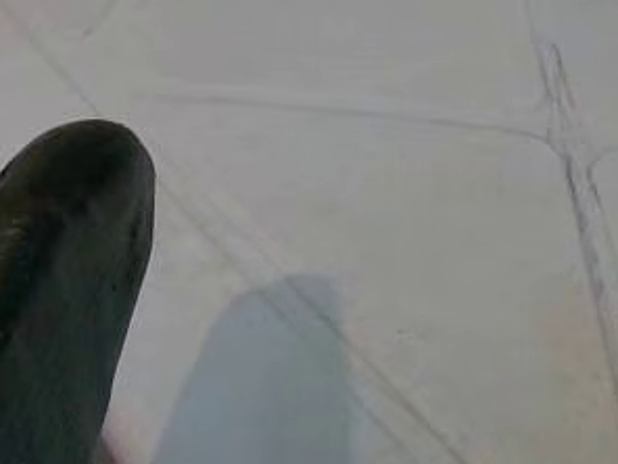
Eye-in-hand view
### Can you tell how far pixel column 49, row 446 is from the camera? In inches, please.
About 3.0 inches from the camera.

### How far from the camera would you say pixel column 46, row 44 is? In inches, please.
Close to 8.2 inches.

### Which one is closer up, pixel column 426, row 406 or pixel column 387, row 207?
That's pixel column 426, row 406.

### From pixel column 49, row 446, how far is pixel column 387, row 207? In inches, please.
3.4 inches or so.

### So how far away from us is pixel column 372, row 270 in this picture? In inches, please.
About 5.4 inches from the camera.

